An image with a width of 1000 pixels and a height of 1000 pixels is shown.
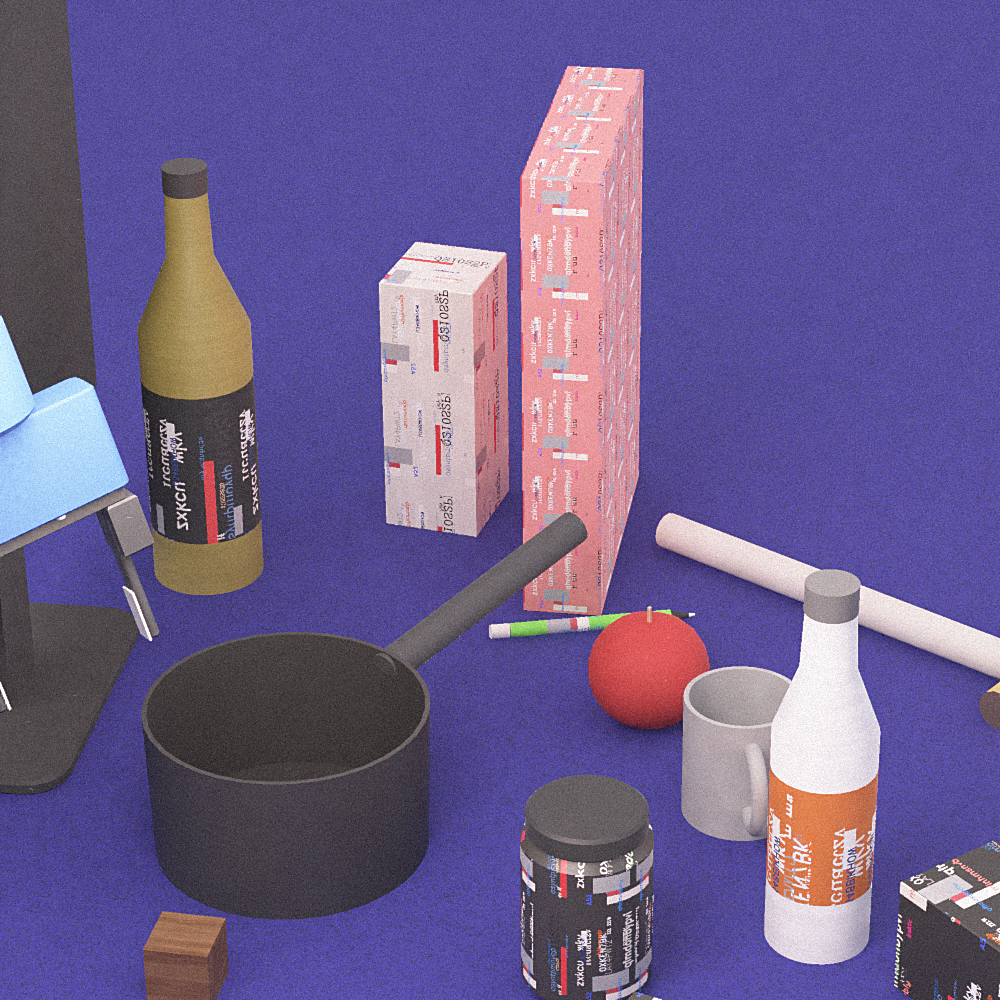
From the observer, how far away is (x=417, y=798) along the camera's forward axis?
181.6 centimetres

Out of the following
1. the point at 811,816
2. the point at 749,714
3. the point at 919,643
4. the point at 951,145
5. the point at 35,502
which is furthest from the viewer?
the point at 951,145

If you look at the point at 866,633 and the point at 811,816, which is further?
the point at 866,633

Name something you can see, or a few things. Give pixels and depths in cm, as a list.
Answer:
- block (186, 957): 170.6 cm
- mug (729, 750): 183.3 cm

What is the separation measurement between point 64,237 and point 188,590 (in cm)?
25.8

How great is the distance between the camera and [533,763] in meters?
1.940

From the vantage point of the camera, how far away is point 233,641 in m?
1.890

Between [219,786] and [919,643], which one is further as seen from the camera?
[919,643]

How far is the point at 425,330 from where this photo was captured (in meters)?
2.136

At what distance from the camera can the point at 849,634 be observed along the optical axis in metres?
1.673

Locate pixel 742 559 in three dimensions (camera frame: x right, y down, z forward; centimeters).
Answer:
(16.6, 4.1, 212.7)

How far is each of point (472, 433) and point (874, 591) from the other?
0.303 meters

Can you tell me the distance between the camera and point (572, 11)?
10.479 feet

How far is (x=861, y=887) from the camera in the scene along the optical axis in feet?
5.706

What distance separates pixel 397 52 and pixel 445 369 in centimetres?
101.2

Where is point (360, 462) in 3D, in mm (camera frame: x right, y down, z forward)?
(-104, -28, 2305)

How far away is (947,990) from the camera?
1.692 meters

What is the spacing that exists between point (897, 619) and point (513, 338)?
0.550 m
